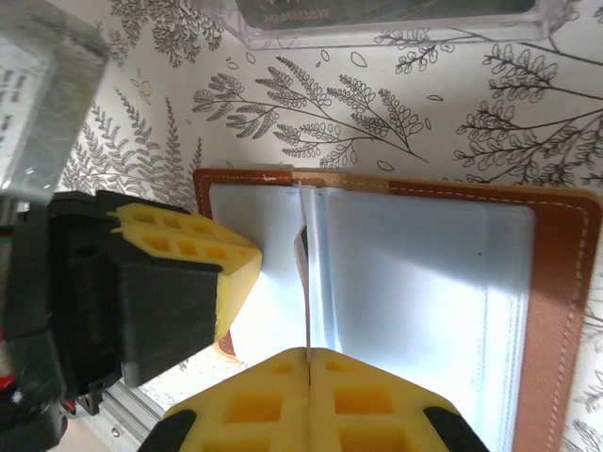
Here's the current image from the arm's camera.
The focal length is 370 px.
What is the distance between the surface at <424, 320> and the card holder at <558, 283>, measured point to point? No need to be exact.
The distance of the surface at <424, 320> from the card holder at <558, 283> is about 45 millimeters.
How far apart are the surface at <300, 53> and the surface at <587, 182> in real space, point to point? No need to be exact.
The distance separating the surface at <300, 53> and the surface at <587, 182> is roughly 101 millimeters.
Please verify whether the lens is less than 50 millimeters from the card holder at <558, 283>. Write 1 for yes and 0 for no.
0
